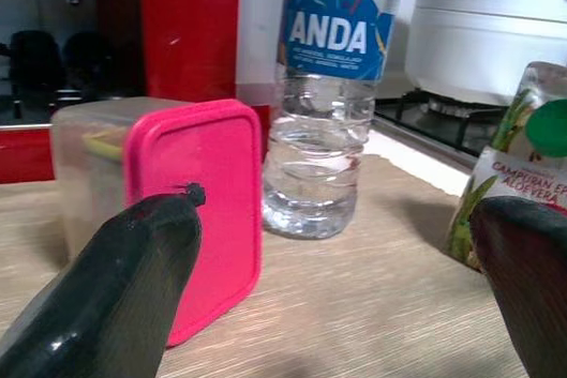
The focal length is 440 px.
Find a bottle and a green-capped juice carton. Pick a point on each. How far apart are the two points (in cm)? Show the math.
Bottle: pixel (329, 73), depth ≈ 21.5 cm
Green-capped juice carton: pixel (535, 171), depth ≈ 21.3 cm
Gap across the image ≈ 11.2 cm
Depth gap = 21.5 - 21.3 = 0.2 cm
Distance = √(gap across the image² + depth gap²) = √(11.2² + 0.2²) = 11.2 cm
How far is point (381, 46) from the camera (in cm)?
21.6
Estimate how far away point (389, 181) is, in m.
0.355
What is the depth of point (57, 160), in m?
0.177
